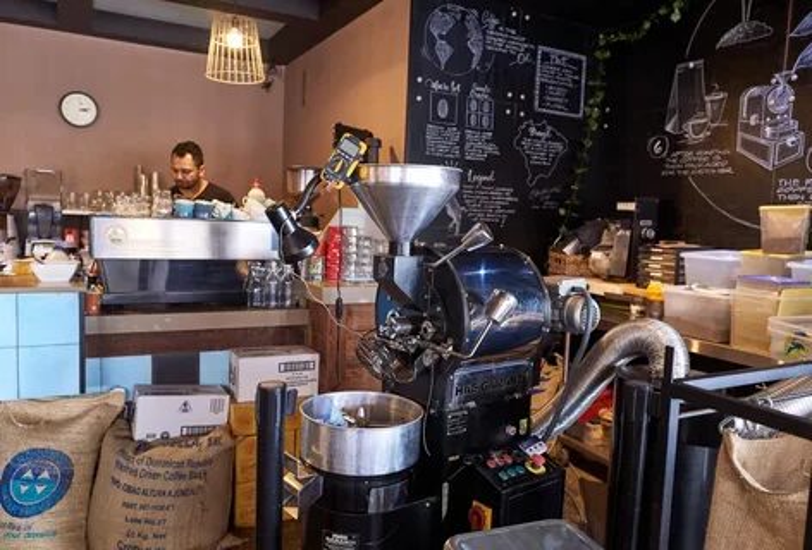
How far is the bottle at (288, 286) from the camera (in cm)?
315.4
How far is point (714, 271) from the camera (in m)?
2.926
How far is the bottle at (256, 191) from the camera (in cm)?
326.6
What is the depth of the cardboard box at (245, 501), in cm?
242.6
